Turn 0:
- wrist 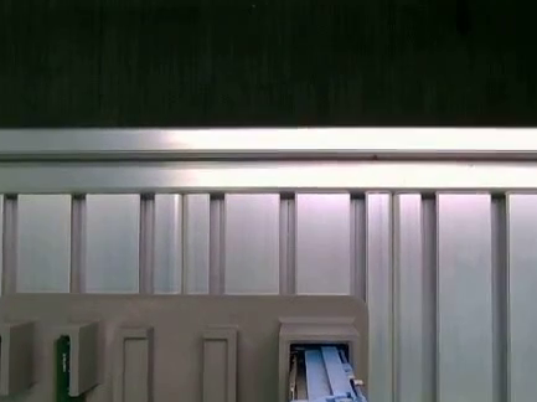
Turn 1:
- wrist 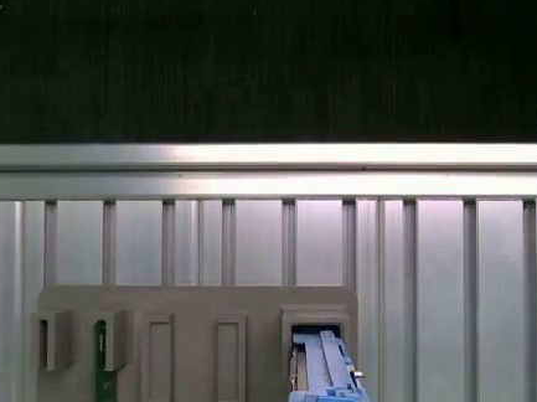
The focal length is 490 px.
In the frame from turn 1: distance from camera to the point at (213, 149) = 33 centimetres
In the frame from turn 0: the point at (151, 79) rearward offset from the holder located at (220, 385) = 89 centimetres
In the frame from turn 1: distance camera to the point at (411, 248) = 32 centimetres
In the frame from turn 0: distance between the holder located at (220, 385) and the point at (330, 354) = 7 centimetres
